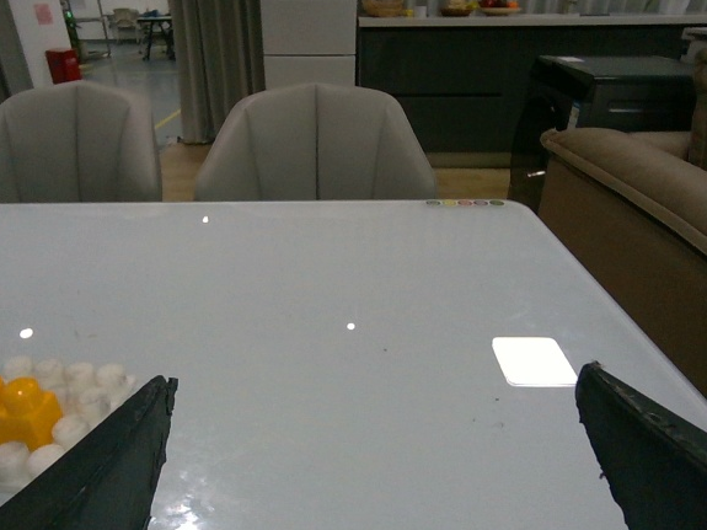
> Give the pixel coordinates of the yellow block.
(x=7, y=412)
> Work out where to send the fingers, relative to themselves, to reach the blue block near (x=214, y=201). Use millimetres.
blue block not visible
